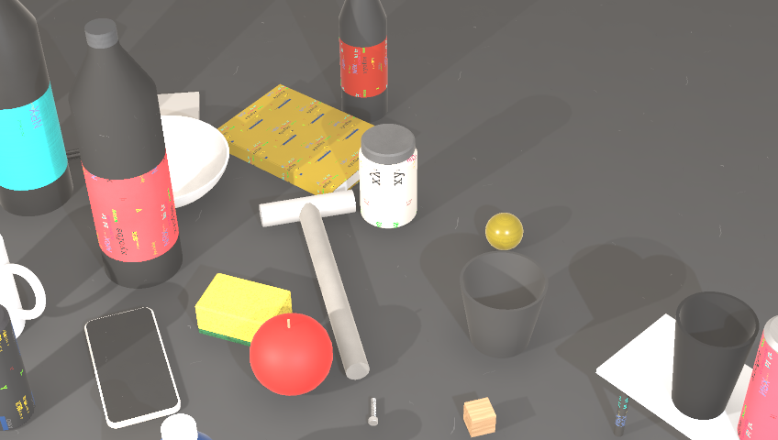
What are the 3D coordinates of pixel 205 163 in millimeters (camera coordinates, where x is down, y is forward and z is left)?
(-69, 1533, 225)

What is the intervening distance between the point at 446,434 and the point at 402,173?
0.317 m

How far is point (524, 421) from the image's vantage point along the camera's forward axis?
4.059ft

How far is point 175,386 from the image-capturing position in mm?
1266

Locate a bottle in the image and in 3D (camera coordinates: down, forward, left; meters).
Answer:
(125, 162), at (-0.058, 1.269, 0.267)

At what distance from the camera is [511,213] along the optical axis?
1.476m

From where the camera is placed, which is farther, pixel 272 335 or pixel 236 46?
pixel 236 46

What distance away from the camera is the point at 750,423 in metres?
1.088

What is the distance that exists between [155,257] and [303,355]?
0.242 meters

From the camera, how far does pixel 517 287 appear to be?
1319mm

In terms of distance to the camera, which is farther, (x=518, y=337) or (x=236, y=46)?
(x=236, y=46)

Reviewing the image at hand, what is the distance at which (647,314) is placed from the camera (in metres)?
1.347

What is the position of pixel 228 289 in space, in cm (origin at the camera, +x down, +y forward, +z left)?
(7.3, 132.4, 16.9)

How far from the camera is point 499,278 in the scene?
1.319 m

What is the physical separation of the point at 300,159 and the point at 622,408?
20.98 inches

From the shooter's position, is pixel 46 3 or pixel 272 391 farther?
pixel 46 3

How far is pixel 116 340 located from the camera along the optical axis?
4.308 ft

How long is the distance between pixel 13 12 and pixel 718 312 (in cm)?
78.8

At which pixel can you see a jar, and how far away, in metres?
[388,176], 1.398 metres
